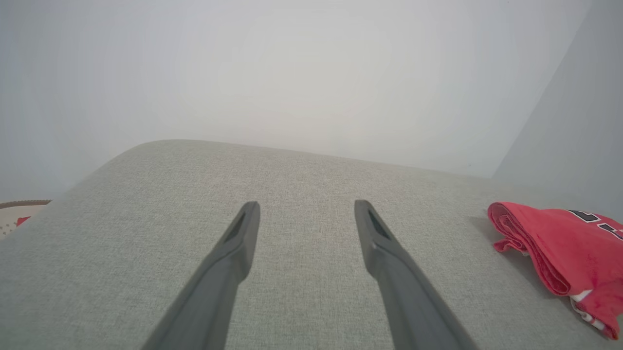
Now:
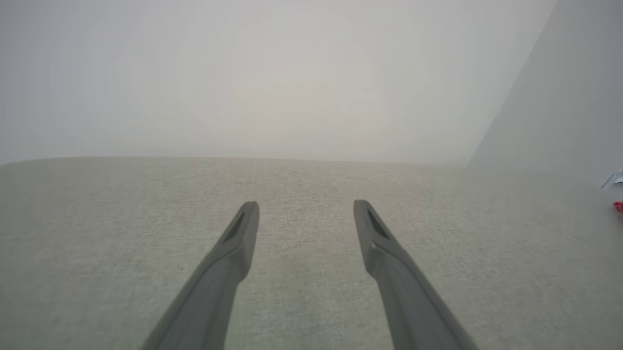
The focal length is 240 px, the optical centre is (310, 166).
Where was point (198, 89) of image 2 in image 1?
[278, 104]
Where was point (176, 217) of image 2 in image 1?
[279, 173]
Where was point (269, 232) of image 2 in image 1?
[329, 185]
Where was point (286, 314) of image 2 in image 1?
[338, 215]
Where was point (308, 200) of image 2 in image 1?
[351, 175]
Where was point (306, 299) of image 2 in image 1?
[349, 212]
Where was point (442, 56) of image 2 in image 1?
[464, 89]
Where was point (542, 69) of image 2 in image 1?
[559, 104]
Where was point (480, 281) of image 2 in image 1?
[450, 225]
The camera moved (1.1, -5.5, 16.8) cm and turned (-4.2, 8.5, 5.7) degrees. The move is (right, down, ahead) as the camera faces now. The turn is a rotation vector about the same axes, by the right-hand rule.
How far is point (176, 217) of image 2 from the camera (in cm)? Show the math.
Match in image 1: (279, 173)
Lens distortion: small
With the camera's turn undone = (279, 173) rotated by (4.2, -8.5, -5.7) degrees = (242, 160)
Shift in x = 242 - 176 = 66 px
Pixels from centre = 242 - 310 = -68 px
Depth = (focal length * move right - pixels from centre * move ahead) / shift = (240 * 1.1 - (-68) * 16.8) / 66 = (264 - (-1142.4)) / 66 = 1406.4 / 66 = 21.3 cm
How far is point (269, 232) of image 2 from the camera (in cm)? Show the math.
Match in image 1: (329, 185)
Lens distortion: small
With the camera's turn undone = (329, 185) rotated by (4.2, -8.5, -5.7) degrees = (294, 167)
Shift in y = 167 - 232 = -65 px
Pixels from centre = 167 - 166 = 1 px
Depth = (focal length * move down - pixels from centre * move ahead) / shift = (240 * (-5.5) - 1 * 16.8) / (-65) = (-1320 - 16.8) / (-65) = -1336.8 / (-65) = 20.6 cm
